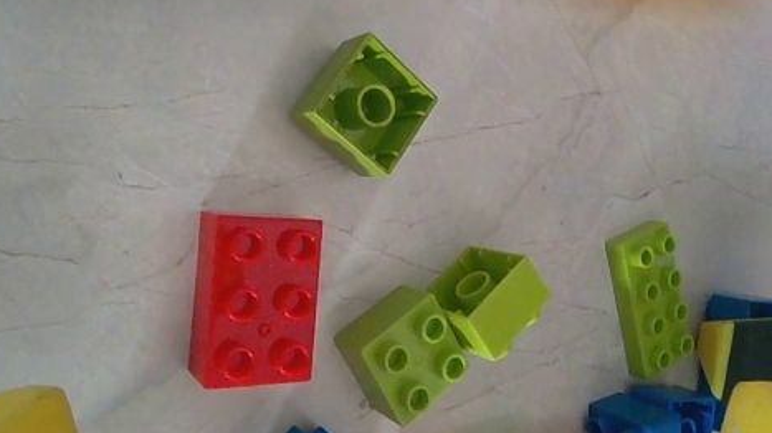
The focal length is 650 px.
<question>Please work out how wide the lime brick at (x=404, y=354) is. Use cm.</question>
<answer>~3.4 centimetres</answer>
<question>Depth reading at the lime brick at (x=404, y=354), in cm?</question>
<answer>~20.3 centimetres</answer>
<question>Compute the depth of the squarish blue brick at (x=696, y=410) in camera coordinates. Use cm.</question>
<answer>~27.8 centimetres</answer>
